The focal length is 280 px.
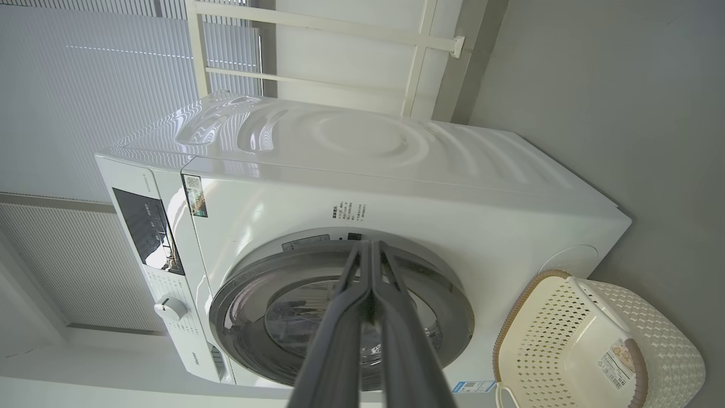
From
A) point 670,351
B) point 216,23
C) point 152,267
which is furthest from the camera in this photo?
point 216,23

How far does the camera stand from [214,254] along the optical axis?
1.306 ft

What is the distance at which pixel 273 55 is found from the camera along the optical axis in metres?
0.93

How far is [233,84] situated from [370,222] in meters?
0.85

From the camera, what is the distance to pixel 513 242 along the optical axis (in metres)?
0.41

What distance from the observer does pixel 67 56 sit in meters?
0.88

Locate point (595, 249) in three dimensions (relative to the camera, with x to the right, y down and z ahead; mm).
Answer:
(360, 70, 419)

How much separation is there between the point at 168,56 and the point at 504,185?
108.5 cm

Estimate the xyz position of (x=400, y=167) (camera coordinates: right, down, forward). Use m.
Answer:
(0.058, -0.054, 0.416)

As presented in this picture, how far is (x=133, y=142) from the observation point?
364mm

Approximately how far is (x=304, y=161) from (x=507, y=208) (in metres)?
0.29

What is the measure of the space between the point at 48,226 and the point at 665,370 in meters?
2.00

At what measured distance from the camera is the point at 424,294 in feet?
1.33

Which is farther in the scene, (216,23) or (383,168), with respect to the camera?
(216,23)

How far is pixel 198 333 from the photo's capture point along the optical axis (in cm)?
49.1

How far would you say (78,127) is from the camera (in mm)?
1006

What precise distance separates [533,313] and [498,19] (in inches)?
35.21

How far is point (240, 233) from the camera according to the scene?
381 mm

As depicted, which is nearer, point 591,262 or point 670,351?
point 670,351

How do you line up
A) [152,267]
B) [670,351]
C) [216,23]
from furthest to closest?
[216,23], [152,267], [670,351]

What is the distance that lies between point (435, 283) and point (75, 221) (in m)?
1.64

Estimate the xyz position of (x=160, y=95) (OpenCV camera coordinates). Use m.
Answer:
(-0.709, -0.383, 0.959)
